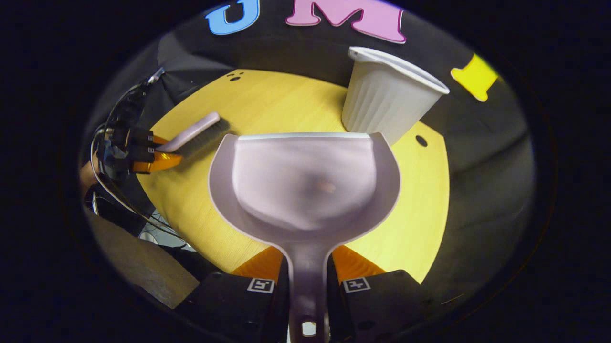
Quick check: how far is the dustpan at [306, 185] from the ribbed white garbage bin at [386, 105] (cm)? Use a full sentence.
Between the dustpan at [306, 185] and the ribbed white garbage bin at [386, 105], the distance is 23.3 cm.
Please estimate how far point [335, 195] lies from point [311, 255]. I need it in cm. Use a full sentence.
Measured in 3D, the distance from point [335, 195] to point [311, 255] is 8.2 cm.
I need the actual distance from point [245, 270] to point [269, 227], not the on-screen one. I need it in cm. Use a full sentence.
The 3D distance between point [245, 270] and point [269, 227] comes to 6.7 cm.
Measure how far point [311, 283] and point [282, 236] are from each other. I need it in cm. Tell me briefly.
Straight-line distance, point [311, 283] to point [282, 236]: 6.5 cm.
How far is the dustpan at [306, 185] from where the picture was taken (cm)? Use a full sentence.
Measured from the camera, the dustpan at [306, 185] is 17.1 cm away.
